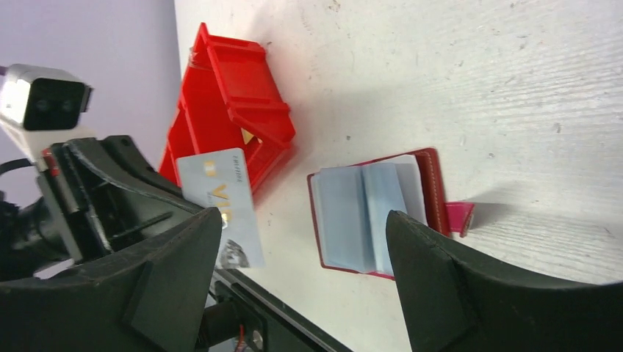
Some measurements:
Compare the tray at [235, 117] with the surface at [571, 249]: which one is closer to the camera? the surface at [571, 249]
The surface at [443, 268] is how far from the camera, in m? 0.087 m
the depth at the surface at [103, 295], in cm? 6.3 cm
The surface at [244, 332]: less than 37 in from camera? yep
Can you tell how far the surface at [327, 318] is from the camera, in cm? 36.3 cm
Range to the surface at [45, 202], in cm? 24.5 cm
